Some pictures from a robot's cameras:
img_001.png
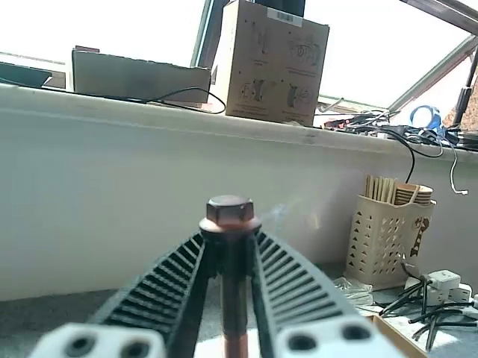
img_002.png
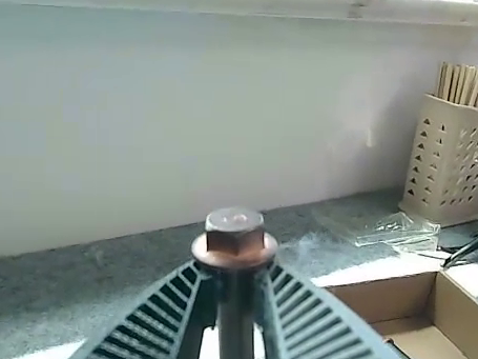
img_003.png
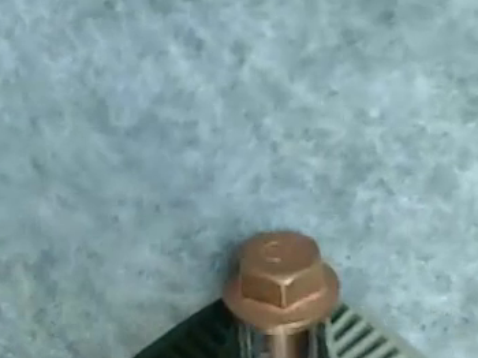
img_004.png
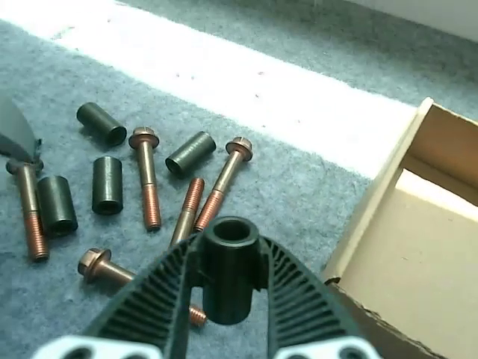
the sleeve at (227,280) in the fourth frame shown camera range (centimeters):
11
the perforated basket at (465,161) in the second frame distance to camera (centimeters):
57
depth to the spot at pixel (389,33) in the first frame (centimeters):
129
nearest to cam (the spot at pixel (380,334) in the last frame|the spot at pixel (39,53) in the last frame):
spot at pixel (380,334) in the last frame
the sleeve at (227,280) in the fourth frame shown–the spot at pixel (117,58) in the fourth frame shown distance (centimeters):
26
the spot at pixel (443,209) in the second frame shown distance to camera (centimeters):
59
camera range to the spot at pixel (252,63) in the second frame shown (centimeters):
52
